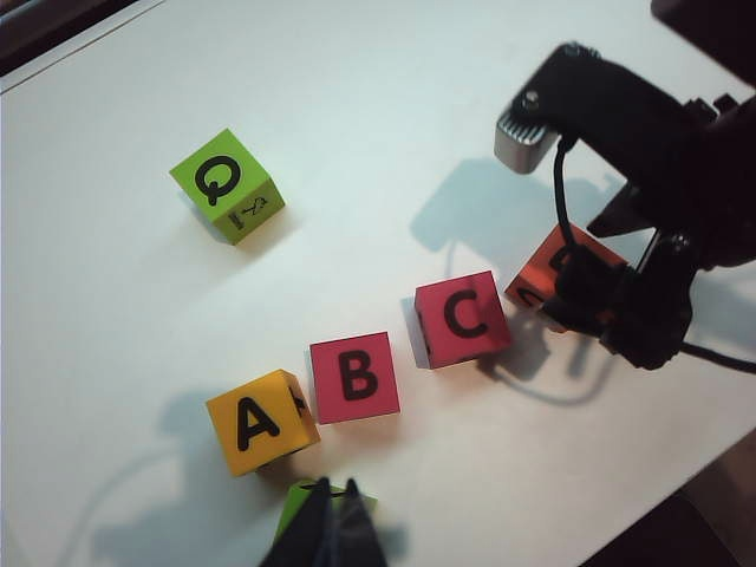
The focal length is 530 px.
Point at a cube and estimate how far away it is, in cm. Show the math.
Position in the image: (461, 313)
Edges: (451, 278), (472, 358)
Size in the image = sqrt((472 - 451)**2 + (358 - 278)**2) = 83 px
Physical size ~ 5.3 cm
Distance from the camera = focal length * physical size / size in the image = 530 * 5.3 / 83 = 33.8 cm
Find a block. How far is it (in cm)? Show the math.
Position in the image: (225, 180)
Edges: (199, 148), (260, 224)
Size in the image = sqrt((260 - 199)**2 + (224 - 148)**2) = 97 px
Physical size ~ 6.8 cm
Distance from the camera = focal length * physical size / size in the image = 530 * 6.8 / 97 = 37.2 cm
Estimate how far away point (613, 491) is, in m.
0.361
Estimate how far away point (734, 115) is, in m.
0.208
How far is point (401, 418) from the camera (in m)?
0.377
